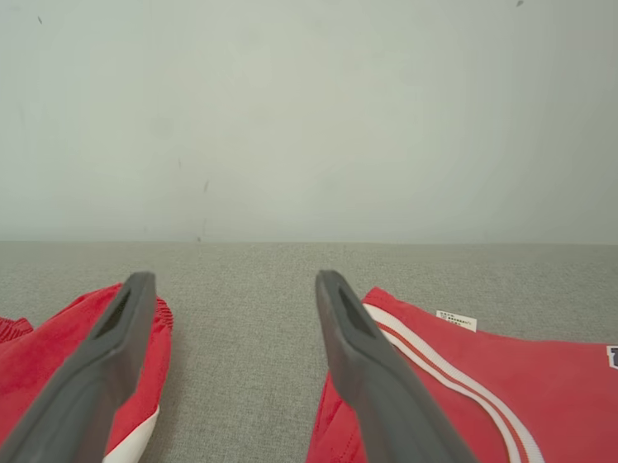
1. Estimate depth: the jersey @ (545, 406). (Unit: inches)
8.4 inches
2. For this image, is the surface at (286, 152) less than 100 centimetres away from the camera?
yes
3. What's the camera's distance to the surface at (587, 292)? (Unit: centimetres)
34.0 centimetres
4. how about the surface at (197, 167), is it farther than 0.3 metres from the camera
yes
